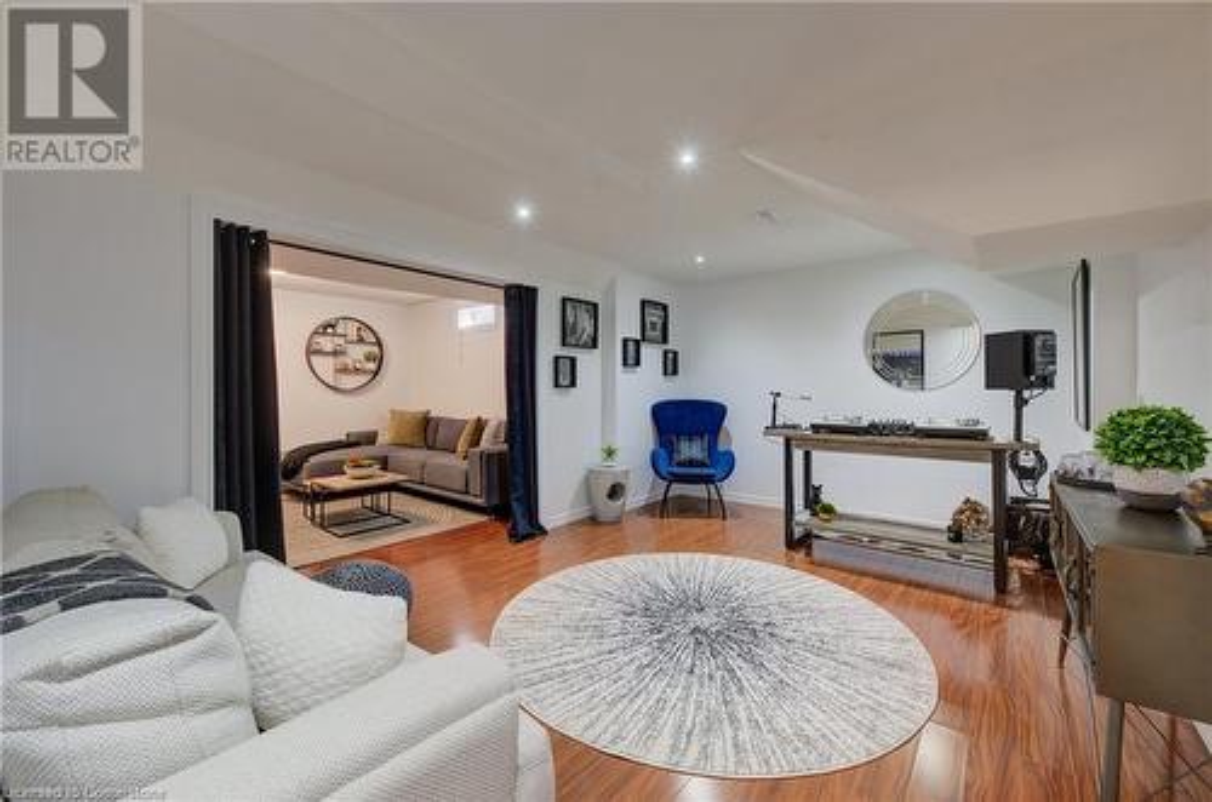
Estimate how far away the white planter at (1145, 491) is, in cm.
153.7
